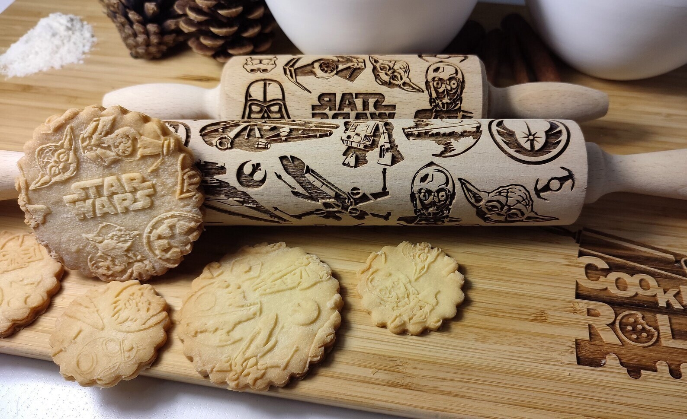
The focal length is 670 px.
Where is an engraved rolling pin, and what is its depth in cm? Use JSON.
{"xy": [360, 90], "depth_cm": 36.6}
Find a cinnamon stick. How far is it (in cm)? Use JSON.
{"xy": [531, 48], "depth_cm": 44.0}
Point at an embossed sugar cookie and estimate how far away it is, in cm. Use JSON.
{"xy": [111, 192], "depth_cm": 32.9}
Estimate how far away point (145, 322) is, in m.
0.33
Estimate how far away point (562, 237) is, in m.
0.36
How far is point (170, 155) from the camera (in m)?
0.33
